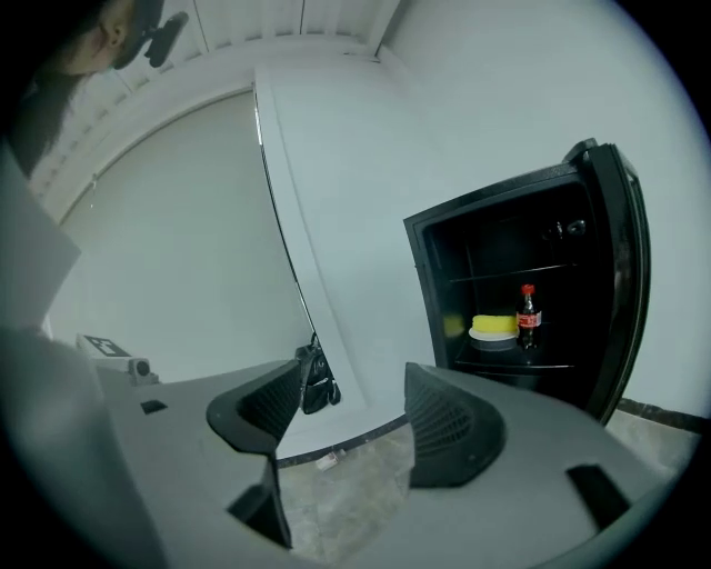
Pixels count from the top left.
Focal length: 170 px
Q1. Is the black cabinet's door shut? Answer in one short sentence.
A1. No, its door is open.

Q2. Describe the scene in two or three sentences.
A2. A gripper with dark ridged fingers points toward a white-walled room. On the right, an open black fridge-like cabinet holds a bottle and a yellow item on a white dish. A black bag sits near the wall, and part of a person's head shows at the upper left.

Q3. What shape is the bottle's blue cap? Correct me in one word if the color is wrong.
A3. Red

Q4. How far back from the lens is the spot at pixel <384, 391> (centimeters)? Leave out the unit.
A4. 77.8

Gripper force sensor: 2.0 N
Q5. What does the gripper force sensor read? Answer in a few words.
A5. It reads 2.0 N.

